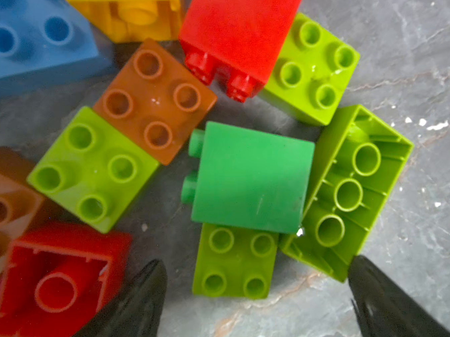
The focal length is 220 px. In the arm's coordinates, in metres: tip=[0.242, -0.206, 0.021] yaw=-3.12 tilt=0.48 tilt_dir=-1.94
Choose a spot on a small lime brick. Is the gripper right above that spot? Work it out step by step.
Small lime brick: pixel (234, 262)
Where the gripper would land: (254, 273)
Offset right in the picture ≈ -0.010 m
Offset up in the picture ≈ 0.009 m
Picture right, in the arm's axes = (cos(yaw), sin(yaw)) = (cos(-3.12), sin(-3.12)) = (-1.000, -0.022)
Picture up, in the arm's axes = (-sin(yaw), cos(yaw)) = (0.022, -1.000)
Move = offset right × picture right + offset up × picture up = -0.010 × (-1.000, -0.022) + 0.009 × (0.022, -1.000) = (0.010, -0.009) m
Target = tip + move = (0.242, -0.206) + (0.010, -0.009) = (0.252, -0.215) m
Length of the move = √(0.010² + (-0.009)²) = 0.013 m
Lined up (within 0.02 m)? 0.013 < 0.02, so yes
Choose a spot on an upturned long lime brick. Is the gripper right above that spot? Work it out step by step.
Upturned long lime brick: pixel (352, 188)
Where the gripper would land: (254, 273)
Offset right in the picture ≈ 0.041 m
Offset up in the picture ≈ 0.034 m
Picture right, in the arm's axes = (cos(yaw), sin(yaw)) = (cos(-3.12), sin(-3.12)) = (-1.000, -0.022)
Picture up, in the arm's axes = (-sin(yaw), cos(yaw)) = (0.022, -1.000)
Move = offset right × picture right + offset up × picture up = 0.041 × (-1.000, -0.022) + 0.034 × (0.022, -1.000) = (-0.040, -0.035) m
Target = tip + move = (0.242, -0.206) + (-0.040, -0.035) = (0.202, -0.241) m
Length of the move = √((-0.040)² + (-0.035)²) = 0.053 m
Lined up (within 0.02 m)? 0.053 ≥ 0.02, so no
